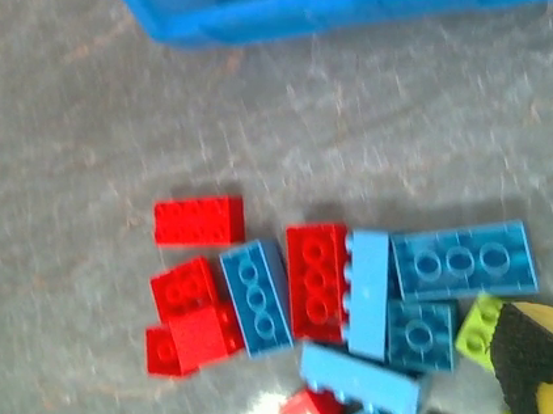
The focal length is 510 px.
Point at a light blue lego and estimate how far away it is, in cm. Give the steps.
Pixel: (456, 262)
Opposite edges: (397, 271), (531, 256)
Apparent span = √((531 − 397)² + (271 − 256)²) = 135 px
Actual span ≈ 6.4 cm
Distance from the camera = focal length × actual span / apparent span = 510 × 6.4 / 135 = 24.2 cm
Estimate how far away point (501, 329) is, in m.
0.091
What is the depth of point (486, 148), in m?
0.274
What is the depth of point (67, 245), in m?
0.439
